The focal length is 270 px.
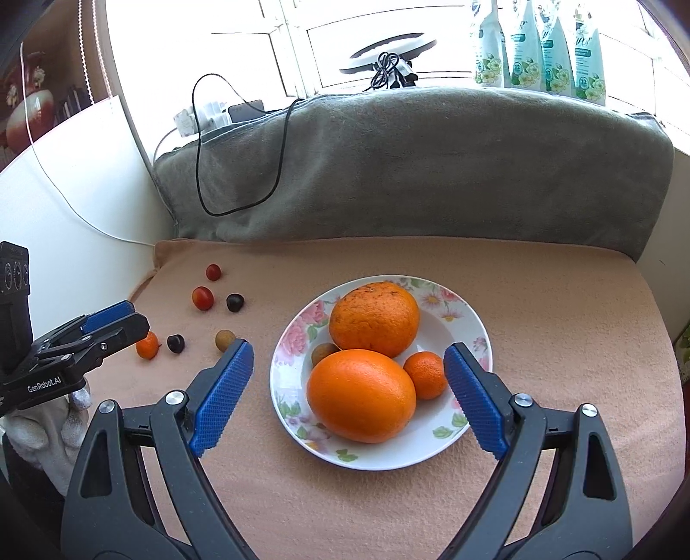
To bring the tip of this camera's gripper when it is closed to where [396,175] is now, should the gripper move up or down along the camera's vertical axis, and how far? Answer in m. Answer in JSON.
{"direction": "up", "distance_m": 0.140}

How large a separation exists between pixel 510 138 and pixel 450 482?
0.300m

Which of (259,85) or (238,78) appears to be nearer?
(238,78)

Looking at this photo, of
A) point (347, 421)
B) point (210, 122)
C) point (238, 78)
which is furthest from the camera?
point (238, 78)

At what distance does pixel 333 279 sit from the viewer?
0.322 m

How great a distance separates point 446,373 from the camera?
10.6 centimetres

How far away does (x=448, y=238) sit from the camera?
312 mm

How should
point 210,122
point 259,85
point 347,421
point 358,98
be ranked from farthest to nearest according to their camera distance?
point 259,85, point 210,122, point 358,98, point 347,421

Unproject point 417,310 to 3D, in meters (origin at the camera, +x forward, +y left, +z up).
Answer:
(0.207, -0.057, -0.031)

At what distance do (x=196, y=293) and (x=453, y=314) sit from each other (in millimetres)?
322

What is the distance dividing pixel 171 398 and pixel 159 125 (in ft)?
1.936

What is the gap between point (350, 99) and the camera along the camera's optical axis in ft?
0.796

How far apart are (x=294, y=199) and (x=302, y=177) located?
1.19 inches

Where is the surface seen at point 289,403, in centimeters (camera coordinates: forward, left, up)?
(18.8, 4.5, -10.4)

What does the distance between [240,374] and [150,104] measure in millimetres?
598

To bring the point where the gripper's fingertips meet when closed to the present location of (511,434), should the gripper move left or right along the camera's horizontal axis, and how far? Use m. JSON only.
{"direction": "right", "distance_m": 0.047}

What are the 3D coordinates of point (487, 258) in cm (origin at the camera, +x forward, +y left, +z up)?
(27.7, -16.3, 1.6)

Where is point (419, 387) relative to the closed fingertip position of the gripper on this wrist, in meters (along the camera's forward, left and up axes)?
(0.042, -0.051, -0.045)

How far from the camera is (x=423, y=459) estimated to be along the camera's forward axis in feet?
0.429

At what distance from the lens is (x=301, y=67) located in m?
0.817

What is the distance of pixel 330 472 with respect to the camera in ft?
0.516

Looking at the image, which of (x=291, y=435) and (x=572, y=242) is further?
(x=572, y=242)

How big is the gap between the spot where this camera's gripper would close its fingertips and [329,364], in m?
0.048

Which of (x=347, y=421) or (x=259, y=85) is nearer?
(x=347, y=421)

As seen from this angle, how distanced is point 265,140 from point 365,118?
132 millimetres

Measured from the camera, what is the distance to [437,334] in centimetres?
21.8

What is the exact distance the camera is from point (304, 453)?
0.173 meters
